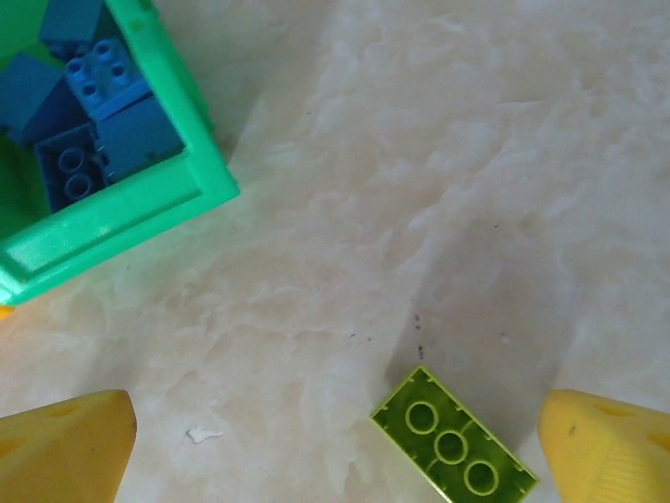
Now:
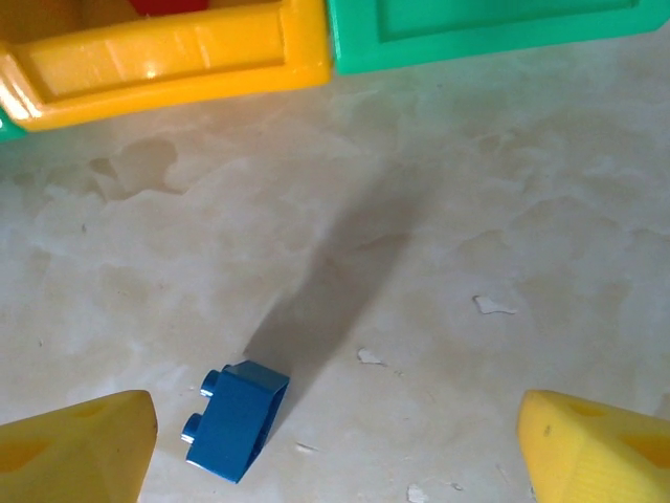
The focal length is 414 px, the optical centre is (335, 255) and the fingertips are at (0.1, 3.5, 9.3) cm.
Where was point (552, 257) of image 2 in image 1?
[239, 378]
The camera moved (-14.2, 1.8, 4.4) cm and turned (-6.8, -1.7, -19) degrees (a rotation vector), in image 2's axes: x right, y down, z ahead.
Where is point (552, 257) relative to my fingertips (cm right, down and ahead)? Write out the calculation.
Same point in image 1: (239, 378)
Lens distortion: small
Corrected for the turn = (239, 378) rotated by (6.8, 1.7, 19) degrees = (228, 292)
Disparity in x = 228 - 552 = -324 px
Pixels from centre = 228 - 335 = -107 px
Depth = (focal length * move right - pixels from centre * move ahead) / disparity = (414 * (-14.2) - (-107) * 4.4) / (-324) = (-5878.8 - (-470.8)) / (-324) = -5408 / (-324) = 16.7 cm
Right of the camera = (x - centre x) * depth / focal length = (552 - 335) * 16.7 / 414 = 8.8 cm
Down from the camera = (y - centre y) * depth / focal length = (257 - 255) * 16.7 / 414 = 0.1 cm
From the fingertips = (right, down, depth) - fingertips = (8.8, 0.1, 16.7) - (0.1, 3.5, 9.3) = (8.7, -3.4, 7.4) cm
Between the fingers? no
